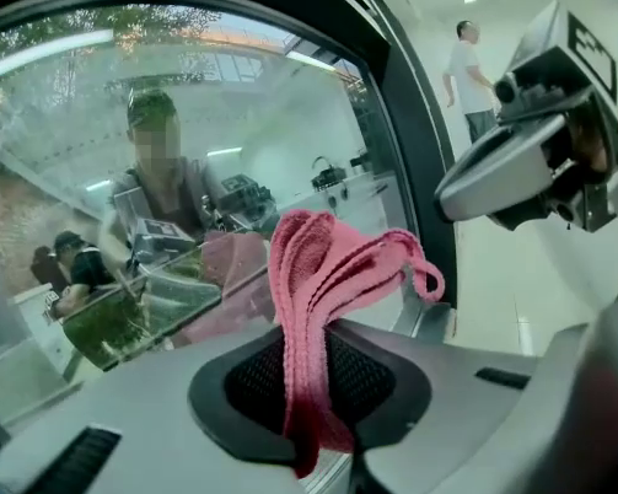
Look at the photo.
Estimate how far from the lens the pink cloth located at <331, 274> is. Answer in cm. 10 centimeters.
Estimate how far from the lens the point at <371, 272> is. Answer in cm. 10 centimeters.
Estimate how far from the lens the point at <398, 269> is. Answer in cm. 10 centimeters.
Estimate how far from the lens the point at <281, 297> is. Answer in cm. 9 centimeters.
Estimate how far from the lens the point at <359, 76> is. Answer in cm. 35 centimeters.
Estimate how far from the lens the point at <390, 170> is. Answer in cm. 45 centimeters.
